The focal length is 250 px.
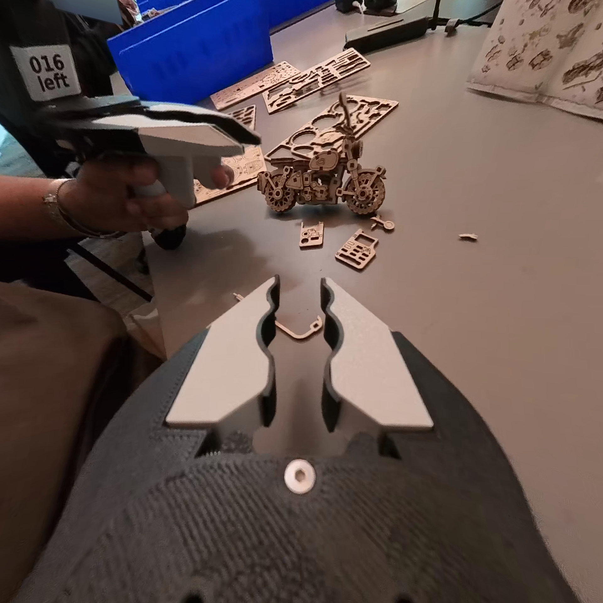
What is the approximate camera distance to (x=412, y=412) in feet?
0.22

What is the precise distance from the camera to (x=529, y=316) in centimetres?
15.8

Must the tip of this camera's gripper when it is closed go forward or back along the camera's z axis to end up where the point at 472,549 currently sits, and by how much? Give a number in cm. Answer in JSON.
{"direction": "back", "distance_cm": 11.1}

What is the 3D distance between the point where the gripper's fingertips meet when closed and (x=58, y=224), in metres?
0.27

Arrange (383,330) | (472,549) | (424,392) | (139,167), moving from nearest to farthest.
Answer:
1. (472,549)
2. (424,392)
3. (383,330)
4. (139,167)

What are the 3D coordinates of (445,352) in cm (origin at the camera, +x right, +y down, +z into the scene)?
(9.1, 3.2, 15.9)

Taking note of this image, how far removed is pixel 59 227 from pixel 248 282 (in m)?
0.21

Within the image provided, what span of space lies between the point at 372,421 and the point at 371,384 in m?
0.01

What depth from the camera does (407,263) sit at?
0.20 meters

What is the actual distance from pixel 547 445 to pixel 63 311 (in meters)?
0.35

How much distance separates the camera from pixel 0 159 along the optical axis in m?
3.31

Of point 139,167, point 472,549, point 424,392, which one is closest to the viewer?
point 472,549

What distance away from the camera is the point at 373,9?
0.55 m

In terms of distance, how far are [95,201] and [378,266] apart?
0.840ft

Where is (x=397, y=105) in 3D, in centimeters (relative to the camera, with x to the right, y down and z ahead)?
(12.4, -25.1, 32.5)

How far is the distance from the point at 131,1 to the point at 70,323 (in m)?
1.10

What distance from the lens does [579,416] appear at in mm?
128

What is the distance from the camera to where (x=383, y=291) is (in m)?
0.19

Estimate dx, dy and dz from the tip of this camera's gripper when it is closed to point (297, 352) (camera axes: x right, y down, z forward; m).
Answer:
(-0.003, 0.051, 0.030)

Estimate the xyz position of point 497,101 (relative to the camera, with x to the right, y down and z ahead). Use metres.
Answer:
(0.217, -0.222, 0.280)

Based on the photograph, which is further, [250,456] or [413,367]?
[413,367]

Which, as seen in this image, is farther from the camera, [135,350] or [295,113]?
[295,113]

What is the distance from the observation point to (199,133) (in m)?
0.16

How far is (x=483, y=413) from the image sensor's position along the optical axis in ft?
0.45

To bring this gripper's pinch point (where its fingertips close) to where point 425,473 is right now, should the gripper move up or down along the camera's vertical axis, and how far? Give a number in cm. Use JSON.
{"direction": "down", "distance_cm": 4.9}

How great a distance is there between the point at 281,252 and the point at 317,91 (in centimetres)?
33.5

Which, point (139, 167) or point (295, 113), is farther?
point (295, 113)
